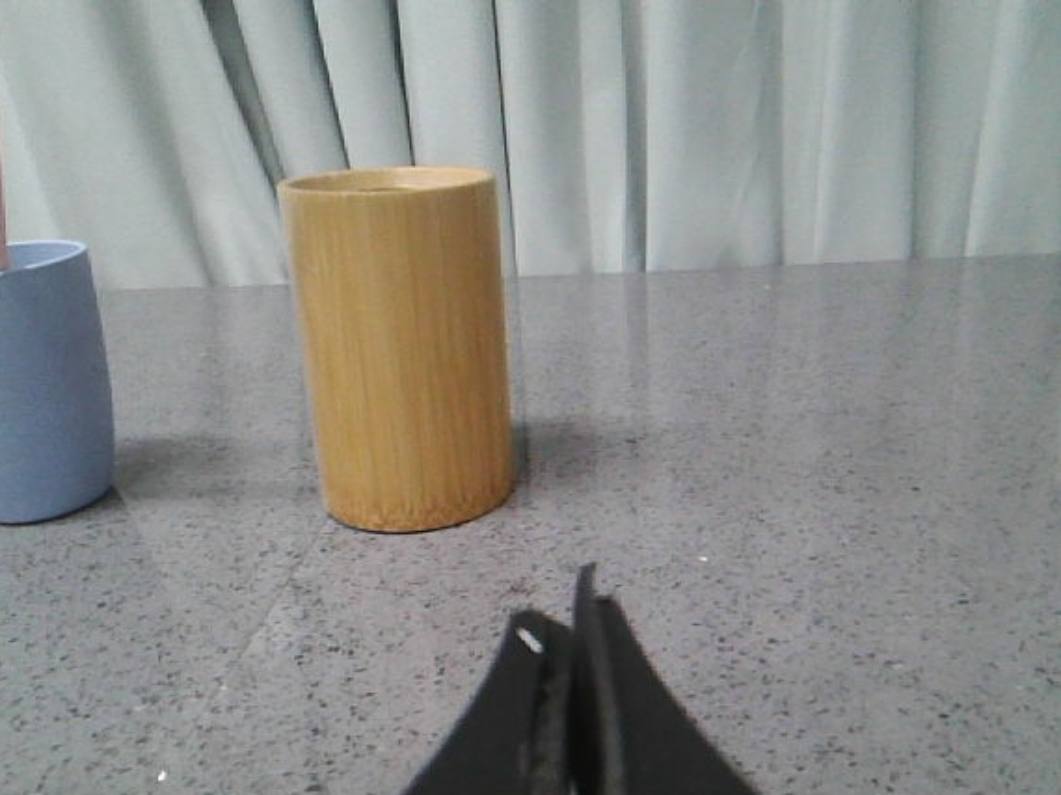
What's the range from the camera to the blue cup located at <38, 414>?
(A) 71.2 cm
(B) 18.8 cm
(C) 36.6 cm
C
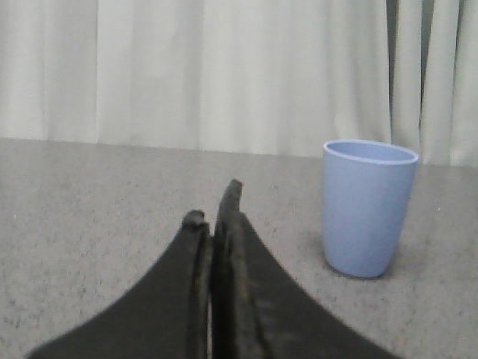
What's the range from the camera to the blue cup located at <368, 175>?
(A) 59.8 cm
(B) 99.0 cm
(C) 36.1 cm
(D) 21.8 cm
C
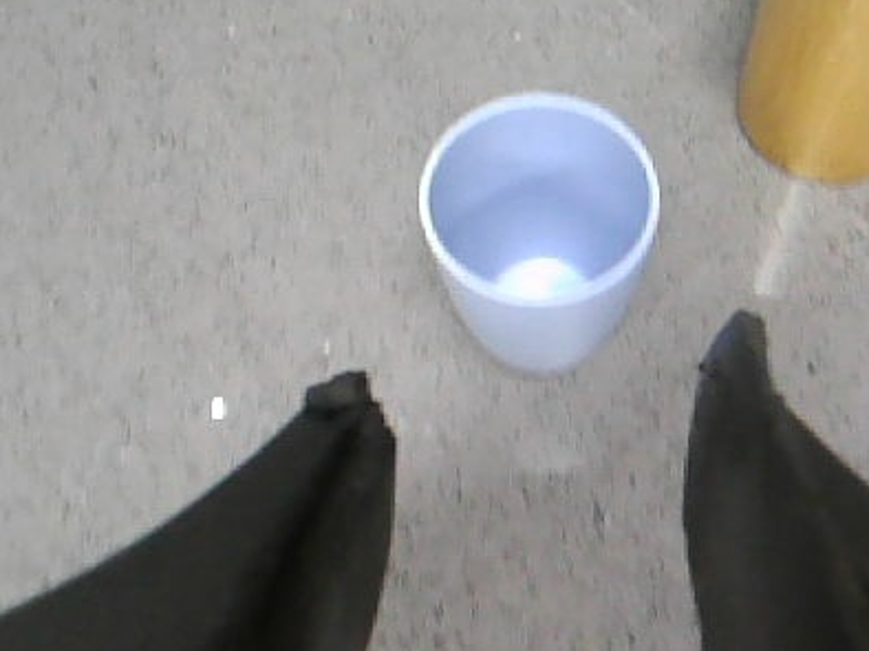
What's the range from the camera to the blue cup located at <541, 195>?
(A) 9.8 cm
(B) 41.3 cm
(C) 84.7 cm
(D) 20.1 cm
B
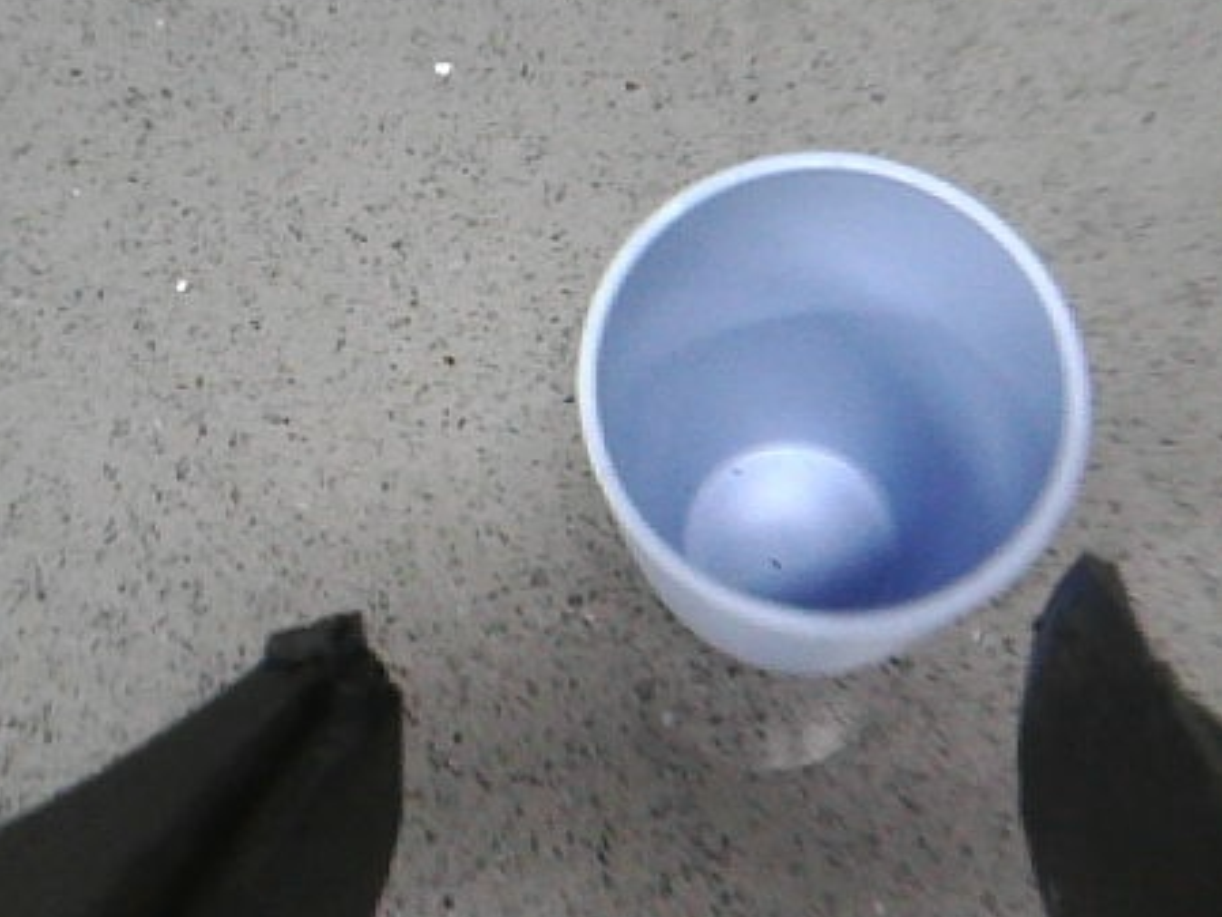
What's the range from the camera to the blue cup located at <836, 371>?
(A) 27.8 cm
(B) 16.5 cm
A
